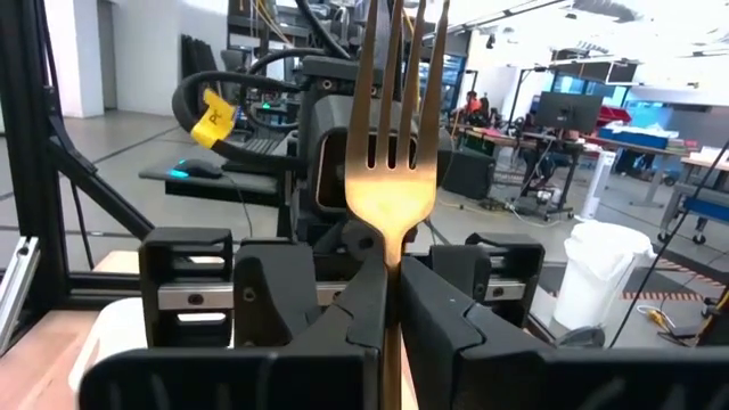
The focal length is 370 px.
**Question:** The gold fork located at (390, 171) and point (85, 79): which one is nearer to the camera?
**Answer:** the gold fork located at (390, 171)

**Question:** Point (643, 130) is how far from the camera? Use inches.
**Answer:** ~184.9 inches

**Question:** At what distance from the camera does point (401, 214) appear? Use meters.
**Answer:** ~0.110 meters

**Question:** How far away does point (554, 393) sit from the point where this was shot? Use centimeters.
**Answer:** ~3.8 centimeters

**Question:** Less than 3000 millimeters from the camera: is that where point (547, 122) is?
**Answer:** no

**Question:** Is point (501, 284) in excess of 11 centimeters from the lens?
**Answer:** yes

